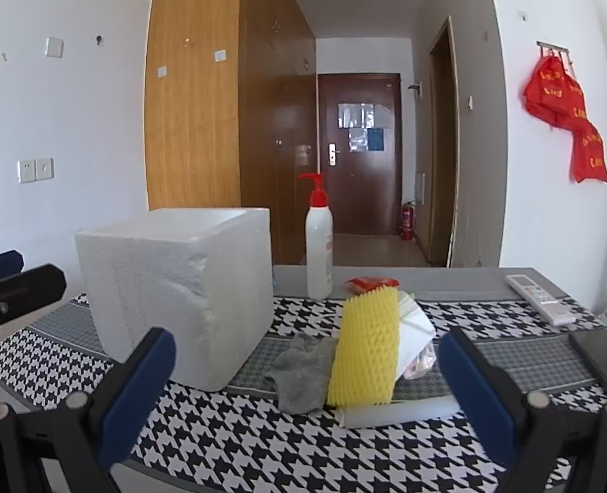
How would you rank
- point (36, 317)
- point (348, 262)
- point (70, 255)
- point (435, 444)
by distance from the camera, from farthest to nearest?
point (348, 262)
point (70, 255)
point (36, 317)
point (435, 444)

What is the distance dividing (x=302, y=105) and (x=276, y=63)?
0.971 m

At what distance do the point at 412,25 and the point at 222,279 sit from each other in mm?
3840

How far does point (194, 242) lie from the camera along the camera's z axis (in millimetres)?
254

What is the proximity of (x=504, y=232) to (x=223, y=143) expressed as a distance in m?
1.412

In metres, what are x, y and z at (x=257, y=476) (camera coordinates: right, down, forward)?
(-0.036, 0.176, 0.199)

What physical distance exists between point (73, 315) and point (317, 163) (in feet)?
12.109

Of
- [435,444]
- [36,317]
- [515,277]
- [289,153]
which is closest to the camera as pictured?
[435,444]

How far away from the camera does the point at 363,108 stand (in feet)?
11.890

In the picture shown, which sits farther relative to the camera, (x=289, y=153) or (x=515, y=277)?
(x=289, y=153)

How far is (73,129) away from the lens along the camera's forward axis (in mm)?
1070

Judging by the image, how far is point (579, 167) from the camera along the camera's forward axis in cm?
104.0

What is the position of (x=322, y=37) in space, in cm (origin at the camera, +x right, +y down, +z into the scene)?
(23.4, -262.7, 344.0)

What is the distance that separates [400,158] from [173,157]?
290.0 centimetres

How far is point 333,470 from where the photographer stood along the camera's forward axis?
204 mm

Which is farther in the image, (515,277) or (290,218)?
(290,218)

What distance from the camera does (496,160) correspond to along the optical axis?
1.306m

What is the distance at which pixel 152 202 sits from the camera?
1680mm

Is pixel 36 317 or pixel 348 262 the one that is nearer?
pixel 36 317

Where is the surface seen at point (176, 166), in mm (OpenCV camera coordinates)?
(-678, -423, 1593)

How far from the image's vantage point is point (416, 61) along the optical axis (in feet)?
10.239

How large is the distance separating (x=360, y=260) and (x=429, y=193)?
941 mm

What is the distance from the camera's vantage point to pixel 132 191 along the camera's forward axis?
153.5cm
